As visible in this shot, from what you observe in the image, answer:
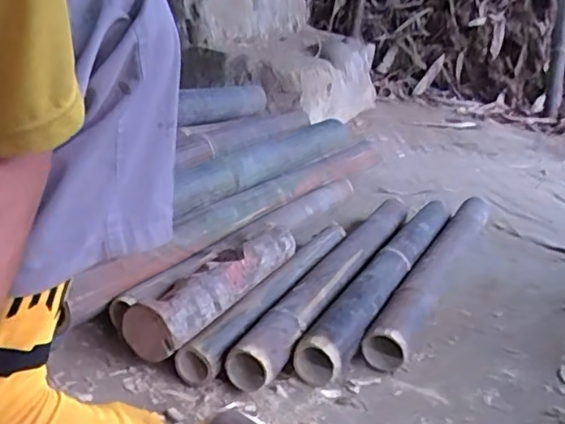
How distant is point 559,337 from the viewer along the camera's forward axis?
2.850 feet

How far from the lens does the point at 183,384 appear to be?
684mm

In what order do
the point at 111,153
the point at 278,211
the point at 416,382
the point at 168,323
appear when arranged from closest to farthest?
the point at 111,153, the point at 168,323, the point at 416,382, the point at 278,211

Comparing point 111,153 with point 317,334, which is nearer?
point 111,153

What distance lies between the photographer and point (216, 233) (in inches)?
36.61

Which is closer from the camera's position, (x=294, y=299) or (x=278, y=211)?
(x=294, y=299)

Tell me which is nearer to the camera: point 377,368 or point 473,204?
point 377,368

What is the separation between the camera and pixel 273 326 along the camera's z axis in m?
0.703

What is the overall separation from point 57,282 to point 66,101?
24.1 cm

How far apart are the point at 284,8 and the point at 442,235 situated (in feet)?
4.719

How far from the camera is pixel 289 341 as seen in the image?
27.63 inches

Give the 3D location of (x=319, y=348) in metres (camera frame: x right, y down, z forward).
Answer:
(0.042, 0.155, 0.684)

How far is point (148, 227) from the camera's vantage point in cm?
55.9

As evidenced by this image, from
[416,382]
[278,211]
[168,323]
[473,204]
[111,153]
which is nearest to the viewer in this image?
[111,153]

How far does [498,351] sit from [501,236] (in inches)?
21.30

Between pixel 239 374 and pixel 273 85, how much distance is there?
1216 millimetres

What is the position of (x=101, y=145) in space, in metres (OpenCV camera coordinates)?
(-0.150, -0.055, 0.489)

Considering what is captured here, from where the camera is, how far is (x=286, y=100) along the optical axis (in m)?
1.764

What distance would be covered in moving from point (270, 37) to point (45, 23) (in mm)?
2011

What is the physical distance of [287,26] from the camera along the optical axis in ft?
7.612

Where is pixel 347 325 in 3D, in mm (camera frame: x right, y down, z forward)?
(80, 140, 741)

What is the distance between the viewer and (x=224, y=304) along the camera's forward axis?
0.740 metres

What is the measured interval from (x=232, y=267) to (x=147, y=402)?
20.1cm
